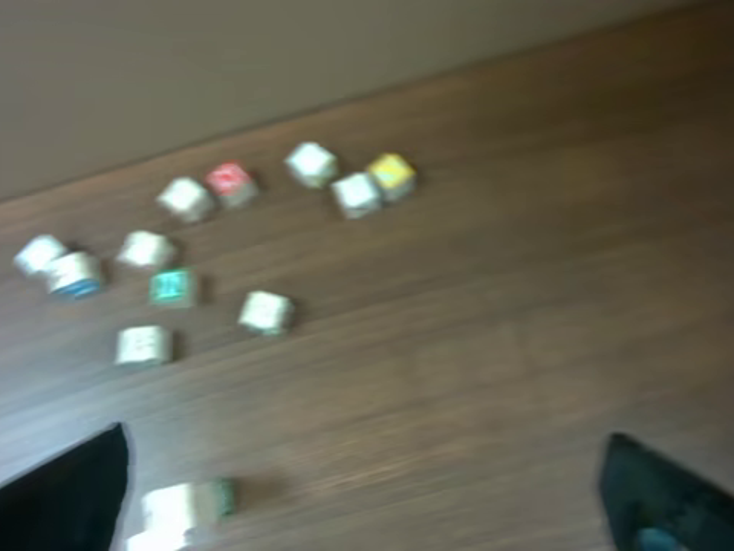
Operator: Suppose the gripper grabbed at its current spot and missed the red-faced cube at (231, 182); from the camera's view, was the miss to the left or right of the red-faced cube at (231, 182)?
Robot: right
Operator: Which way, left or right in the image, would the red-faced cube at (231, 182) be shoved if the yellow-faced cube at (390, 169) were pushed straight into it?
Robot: left
